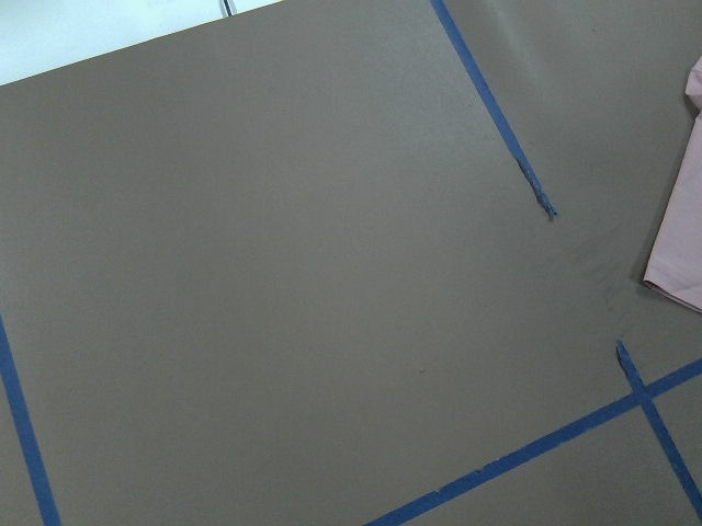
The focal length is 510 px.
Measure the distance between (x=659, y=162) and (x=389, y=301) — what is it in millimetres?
258

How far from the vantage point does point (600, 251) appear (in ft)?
1.306

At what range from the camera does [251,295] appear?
36.6 cm

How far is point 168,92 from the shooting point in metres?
0.398

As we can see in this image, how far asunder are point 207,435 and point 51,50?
0.391 m

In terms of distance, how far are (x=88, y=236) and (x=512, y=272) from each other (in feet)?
1.028

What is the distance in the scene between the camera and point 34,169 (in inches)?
14.73

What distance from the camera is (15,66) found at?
46.9 cm

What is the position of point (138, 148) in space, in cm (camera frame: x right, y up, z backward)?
(-16.1, 8.9, -38.5)

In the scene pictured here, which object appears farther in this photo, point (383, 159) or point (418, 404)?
point (383, 159)

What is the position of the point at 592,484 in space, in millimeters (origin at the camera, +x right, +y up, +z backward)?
(169, -153, -356)

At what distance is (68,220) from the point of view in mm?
368

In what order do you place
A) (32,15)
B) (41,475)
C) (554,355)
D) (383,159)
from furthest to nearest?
1. (32,15)
2. (383,159)
3. (554,355)
4. (41,475)

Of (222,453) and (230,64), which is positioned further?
(230,64)

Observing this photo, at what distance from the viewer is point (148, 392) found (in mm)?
345

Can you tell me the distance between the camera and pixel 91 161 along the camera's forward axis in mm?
379

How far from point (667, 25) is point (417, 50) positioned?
0.234 m

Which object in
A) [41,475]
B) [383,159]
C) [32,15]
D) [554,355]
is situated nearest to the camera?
[41,475]

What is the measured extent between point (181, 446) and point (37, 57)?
15.23 inches

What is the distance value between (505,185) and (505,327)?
112mm

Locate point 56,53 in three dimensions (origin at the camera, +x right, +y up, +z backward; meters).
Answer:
(-0.277, 0.200, -0.477)

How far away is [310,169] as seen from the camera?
15.48 inches

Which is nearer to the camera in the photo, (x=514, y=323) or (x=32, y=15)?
(x=514, y=323)
